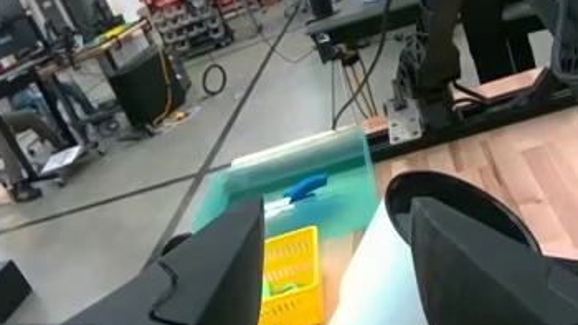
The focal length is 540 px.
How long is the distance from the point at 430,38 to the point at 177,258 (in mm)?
633

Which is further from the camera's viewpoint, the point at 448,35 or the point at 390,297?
the point at 448,35

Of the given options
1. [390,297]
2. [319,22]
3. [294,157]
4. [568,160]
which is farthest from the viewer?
[319,22]

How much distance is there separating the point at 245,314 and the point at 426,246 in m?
0.034

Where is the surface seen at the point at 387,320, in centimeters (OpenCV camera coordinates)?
(6.7, 10.7, 37.0)

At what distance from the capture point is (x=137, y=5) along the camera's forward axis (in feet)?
13.952

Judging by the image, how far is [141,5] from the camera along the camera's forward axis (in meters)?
4.257

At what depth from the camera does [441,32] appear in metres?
0.648

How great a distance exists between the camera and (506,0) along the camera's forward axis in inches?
31.44

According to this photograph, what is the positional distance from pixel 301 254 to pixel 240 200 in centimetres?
20.4

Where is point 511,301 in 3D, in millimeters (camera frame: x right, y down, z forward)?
(28, 17, 68)

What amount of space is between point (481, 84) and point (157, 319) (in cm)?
86.5

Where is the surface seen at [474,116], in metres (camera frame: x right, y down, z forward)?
(0.254, -0.064, 0.729)

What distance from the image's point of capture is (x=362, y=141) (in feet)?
2.507

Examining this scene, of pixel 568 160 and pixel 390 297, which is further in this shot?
pixel 568 160

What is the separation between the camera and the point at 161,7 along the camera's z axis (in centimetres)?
430.9

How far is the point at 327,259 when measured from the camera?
0.628m

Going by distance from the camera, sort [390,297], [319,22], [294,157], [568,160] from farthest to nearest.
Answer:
[319,22]
[294,157]
[568,160]
[390,297]

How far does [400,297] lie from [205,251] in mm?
302

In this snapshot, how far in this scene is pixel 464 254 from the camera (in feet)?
0.265

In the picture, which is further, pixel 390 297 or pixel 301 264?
pixel 301 264

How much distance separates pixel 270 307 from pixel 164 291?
0.501 meters

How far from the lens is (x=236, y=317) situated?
0.081 m
